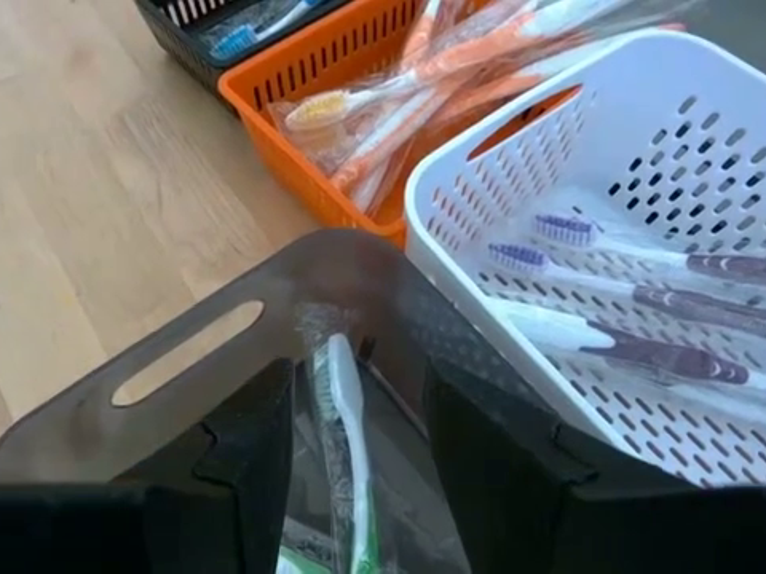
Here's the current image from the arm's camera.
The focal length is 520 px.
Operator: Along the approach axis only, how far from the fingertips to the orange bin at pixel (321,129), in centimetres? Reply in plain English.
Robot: Along the tool axis, the orange bin at pixel (321,129) sits beyond the tool tip by 14.9 centimetres.
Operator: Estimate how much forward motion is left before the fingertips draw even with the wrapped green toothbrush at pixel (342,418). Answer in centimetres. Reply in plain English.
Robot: Moving straight along its axis, the tool tip reaches the level of the wrapped green toothbrush at pixel (342,418) after 6.6 centimetres.
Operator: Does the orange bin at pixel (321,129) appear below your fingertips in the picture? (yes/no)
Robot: No.
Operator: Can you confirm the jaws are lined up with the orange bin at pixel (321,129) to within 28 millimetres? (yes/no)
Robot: no
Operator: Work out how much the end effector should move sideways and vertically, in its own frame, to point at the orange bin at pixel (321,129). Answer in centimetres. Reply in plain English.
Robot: The in-plane displacement from the gripper axis to the orange bin at pixel (321,129) amounts to 0.4 centimetres to the left and 4.1 centimetres up.
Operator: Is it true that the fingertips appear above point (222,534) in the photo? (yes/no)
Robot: Yes.
